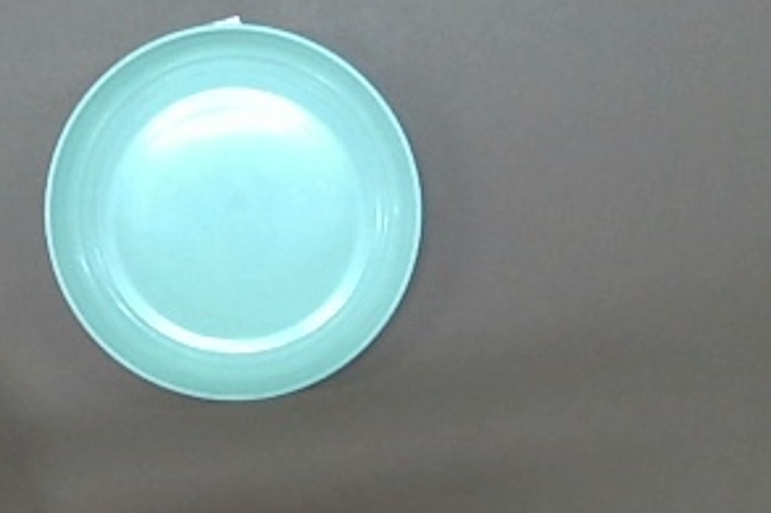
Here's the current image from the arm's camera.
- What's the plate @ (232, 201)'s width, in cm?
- 19.6 cm
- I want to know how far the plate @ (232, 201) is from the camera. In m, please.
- 0.551 m
